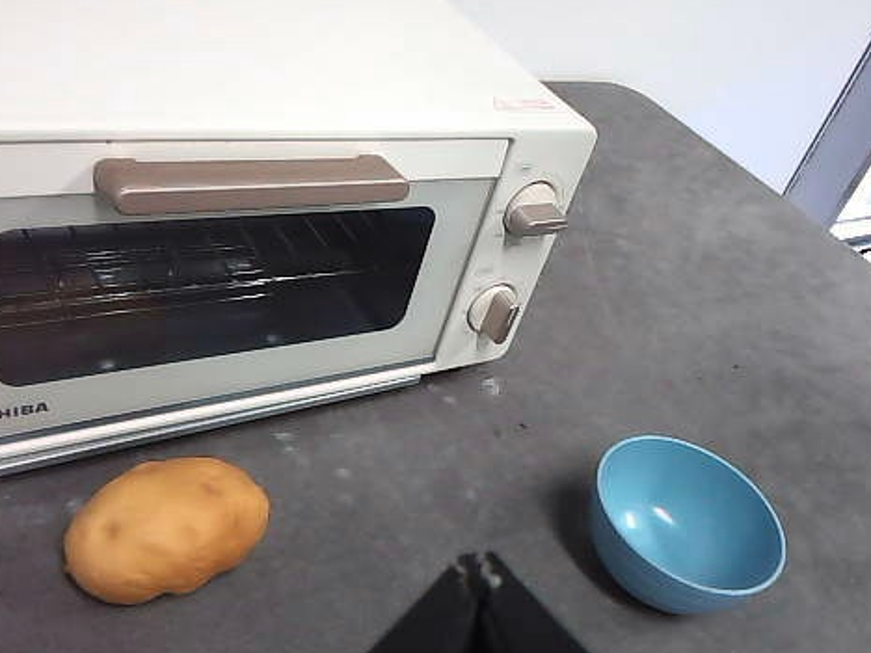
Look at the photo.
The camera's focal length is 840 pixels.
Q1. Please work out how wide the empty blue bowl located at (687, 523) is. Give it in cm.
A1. 11.8 cm

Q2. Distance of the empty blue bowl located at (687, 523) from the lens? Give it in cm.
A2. 55.0 cm

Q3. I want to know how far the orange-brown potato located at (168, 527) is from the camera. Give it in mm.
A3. 390 mm

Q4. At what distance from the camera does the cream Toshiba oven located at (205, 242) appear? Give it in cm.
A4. 40.2 cm

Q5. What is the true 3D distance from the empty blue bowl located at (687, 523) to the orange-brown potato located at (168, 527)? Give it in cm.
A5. 32.2 cm

